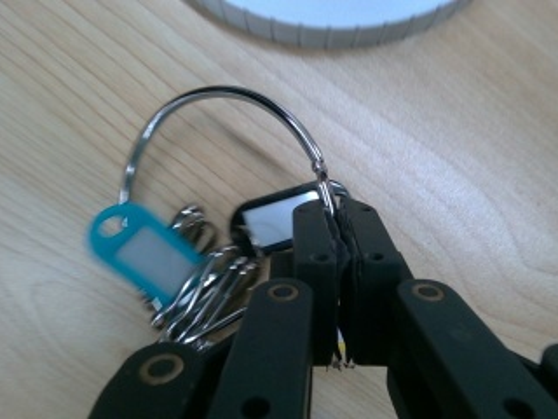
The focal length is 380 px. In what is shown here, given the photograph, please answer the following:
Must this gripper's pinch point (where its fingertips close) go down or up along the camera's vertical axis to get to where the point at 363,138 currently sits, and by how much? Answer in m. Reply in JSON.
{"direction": "up", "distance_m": 0.034}

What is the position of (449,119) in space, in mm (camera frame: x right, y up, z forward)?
(67, 35, 144)

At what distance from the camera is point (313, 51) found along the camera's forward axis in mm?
147

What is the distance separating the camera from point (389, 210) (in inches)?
5.70

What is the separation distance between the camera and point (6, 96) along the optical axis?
0.499 ft

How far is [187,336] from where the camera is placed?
4.81 inches

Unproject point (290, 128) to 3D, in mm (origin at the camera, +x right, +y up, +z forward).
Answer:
(5, 31, 146)

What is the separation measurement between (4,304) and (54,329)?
2.2cm

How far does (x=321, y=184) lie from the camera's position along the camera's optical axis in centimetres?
14.0

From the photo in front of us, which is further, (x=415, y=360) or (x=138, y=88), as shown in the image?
(x=138, y=88)

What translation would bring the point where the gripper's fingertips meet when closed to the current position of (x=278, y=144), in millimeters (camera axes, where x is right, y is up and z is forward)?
(-15, 32, 35)

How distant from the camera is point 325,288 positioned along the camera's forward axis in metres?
0.079

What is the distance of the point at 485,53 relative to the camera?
0.144 meters

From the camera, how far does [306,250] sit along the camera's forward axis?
0.277 ft

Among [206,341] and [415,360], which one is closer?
[415,360]

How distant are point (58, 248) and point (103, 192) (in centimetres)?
2.8

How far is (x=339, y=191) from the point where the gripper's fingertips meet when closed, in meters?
0.036

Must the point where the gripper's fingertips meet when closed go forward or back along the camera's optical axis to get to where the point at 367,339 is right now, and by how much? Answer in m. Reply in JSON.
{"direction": "back", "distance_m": 0.032}

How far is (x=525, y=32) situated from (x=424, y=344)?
5.73 inches

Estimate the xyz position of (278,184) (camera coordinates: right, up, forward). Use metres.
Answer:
(0.000, 0.010, 0.147)

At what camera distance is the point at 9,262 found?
0.151 m

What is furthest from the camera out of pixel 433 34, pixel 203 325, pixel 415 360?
pixel 433 34

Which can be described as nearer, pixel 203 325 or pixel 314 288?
pixel 314 288

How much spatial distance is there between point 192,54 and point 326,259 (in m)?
0.107

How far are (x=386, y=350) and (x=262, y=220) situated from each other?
2.92 inches

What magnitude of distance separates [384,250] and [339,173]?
6.7 centimetres

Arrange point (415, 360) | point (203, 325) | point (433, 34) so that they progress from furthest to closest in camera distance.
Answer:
point (433, 34) → point (203, 325) → point (415, 360)
